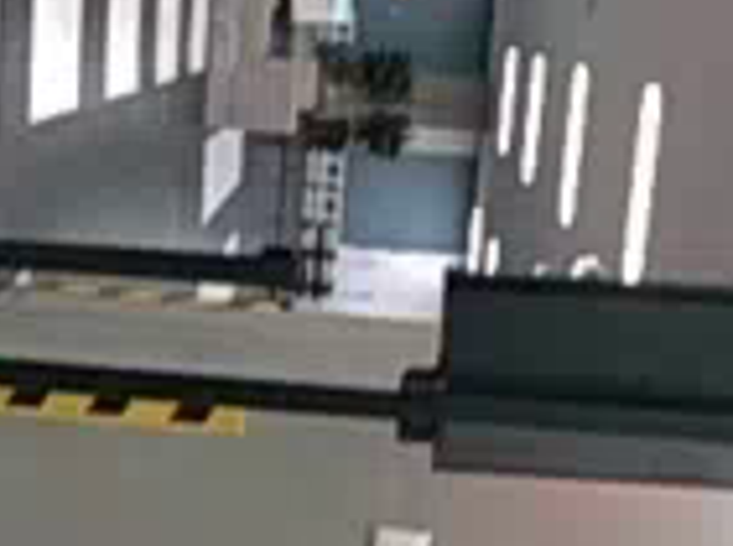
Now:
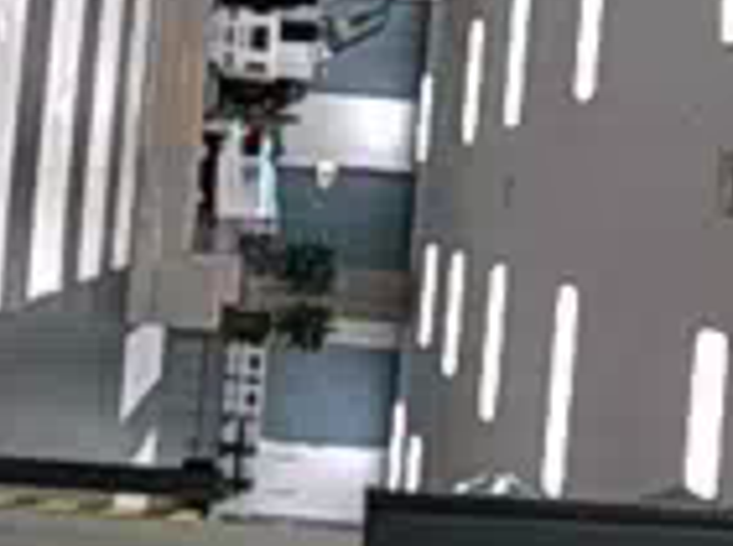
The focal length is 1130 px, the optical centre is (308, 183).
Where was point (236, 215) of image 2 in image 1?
[312, 21]
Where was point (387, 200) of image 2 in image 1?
[466, 7]
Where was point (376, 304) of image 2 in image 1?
[455, 112]
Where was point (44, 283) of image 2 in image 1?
[121, 84]
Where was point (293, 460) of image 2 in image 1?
[373, 265]
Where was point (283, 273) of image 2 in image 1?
[360, 80]
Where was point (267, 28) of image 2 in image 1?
out of view
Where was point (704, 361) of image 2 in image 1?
out of view
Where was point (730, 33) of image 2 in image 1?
out of view
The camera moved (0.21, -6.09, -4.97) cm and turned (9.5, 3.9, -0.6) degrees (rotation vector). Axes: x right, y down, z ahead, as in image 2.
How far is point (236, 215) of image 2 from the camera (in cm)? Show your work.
In image 1: (312, 21)
Lens distortion: small
With the camera's turn undone = (312, 21) rotated by (-9.5, -3.9, 0.6) degrees = (236, 209)
Parallax in y = 209 - 215 = -6 px, too small to triangulate
Depth by eye ≈ 975.7 cm
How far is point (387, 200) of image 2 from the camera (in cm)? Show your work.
In image 1: (466, 7)
Lens distortion: small
With the camera's turn undone = (466, 7) rotated by (-9.5, -3.9, 0.6) degrees = (387, 198)
Parallax in y = 198 - 200 = -2 px, too small to triangulate
Depth by eye ≈ 1159.1 cm
